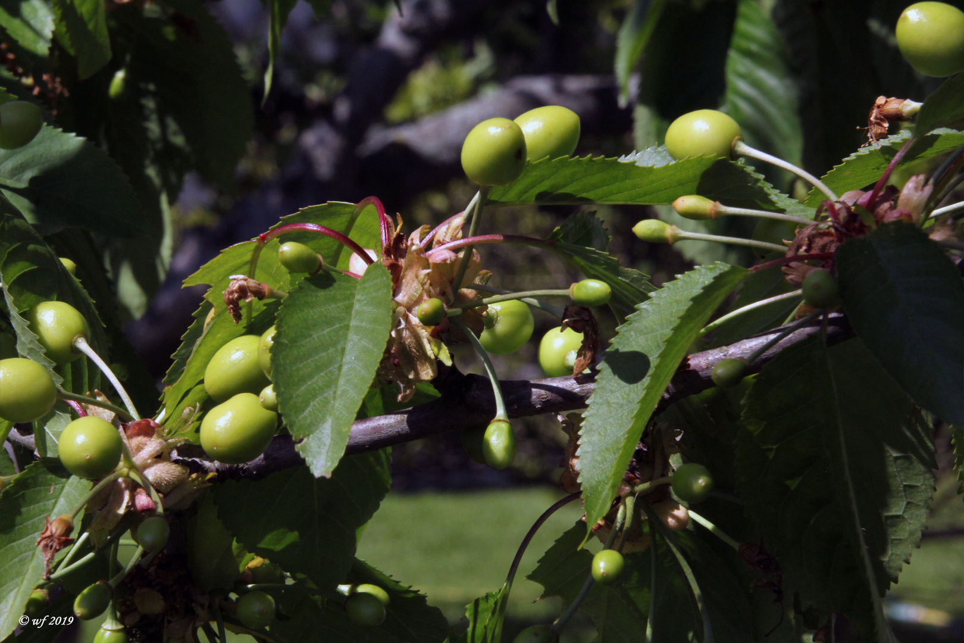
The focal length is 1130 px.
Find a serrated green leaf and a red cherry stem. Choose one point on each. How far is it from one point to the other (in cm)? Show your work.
Serrated green leaf: at (634, 182), depth ≈ 19.7 cm
Red cherry stem: at (495, 240), depth ≈ 19.6 cm
Difference across the image ≈ 2.6 cm
Depth difference = 19.7 - 19.6 = 0.1 cm
Straight-line distance = √(difference across the image² + depth difference²) = √(2.6² + 0.1²) = 2.6 cm
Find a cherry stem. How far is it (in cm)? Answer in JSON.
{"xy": [590, 578], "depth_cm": 20.0}
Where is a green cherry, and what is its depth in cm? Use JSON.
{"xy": [237, 430], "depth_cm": 18.4}
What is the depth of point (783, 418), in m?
0.19
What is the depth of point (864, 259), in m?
0.17
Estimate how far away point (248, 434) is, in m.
0.18
